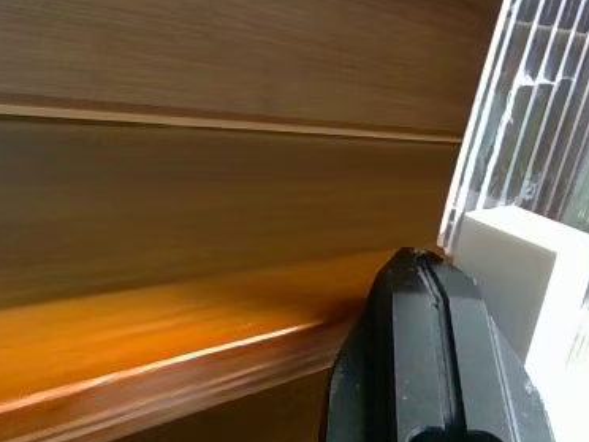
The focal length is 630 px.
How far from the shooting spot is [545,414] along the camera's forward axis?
7.1 centimetres

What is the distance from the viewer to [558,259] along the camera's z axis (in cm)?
9.2

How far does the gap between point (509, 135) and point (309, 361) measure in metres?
0.05

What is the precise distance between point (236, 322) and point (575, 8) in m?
0.08

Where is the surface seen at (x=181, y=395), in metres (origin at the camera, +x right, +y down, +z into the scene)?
(-0.018, 0.028, 0.101)

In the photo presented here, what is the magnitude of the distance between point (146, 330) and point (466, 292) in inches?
2.19

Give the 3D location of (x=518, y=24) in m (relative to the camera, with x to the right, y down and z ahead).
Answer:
(0.035, -0.031, 0.094)

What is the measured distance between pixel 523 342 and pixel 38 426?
0.07m

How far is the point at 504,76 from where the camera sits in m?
0.10

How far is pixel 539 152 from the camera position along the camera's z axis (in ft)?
0.38

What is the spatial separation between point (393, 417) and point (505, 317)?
0.04 meters

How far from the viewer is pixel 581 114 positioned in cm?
12.0

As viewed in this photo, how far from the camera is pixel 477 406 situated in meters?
0.07

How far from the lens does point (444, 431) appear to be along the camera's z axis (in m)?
0.07

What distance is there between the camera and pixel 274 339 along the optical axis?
0.368 feet

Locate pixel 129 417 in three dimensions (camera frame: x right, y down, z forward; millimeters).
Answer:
(-25, 30, 97)

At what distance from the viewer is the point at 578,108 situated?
11.8 cm

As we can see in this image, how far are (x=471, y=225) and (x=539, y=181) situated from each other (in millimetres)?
23
